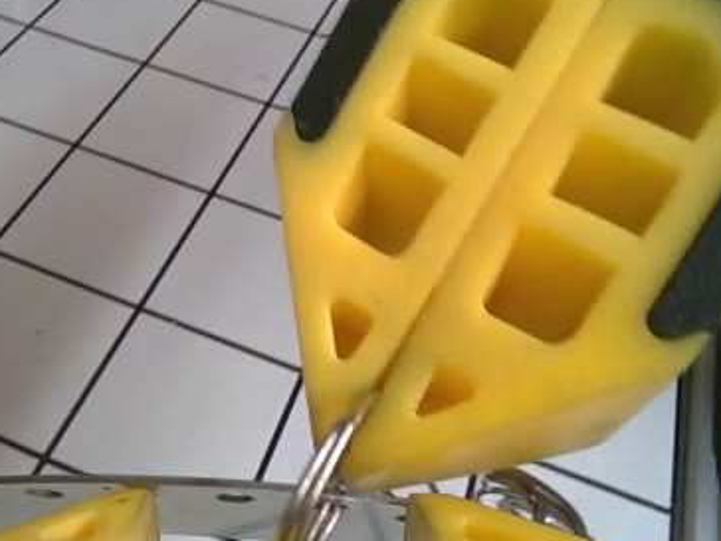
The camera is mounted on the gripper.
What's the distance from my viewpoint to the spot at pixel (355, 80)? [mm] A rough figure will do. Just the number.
90

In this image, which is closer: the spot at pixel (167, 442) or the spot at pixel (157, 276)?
spot at pixel (167, 442)

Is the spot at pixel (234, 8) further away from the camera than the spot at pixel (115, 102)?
yes

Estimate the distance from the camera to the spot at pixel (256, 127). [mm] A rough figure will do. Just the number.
545

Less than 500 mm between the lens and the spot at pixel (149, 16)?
no

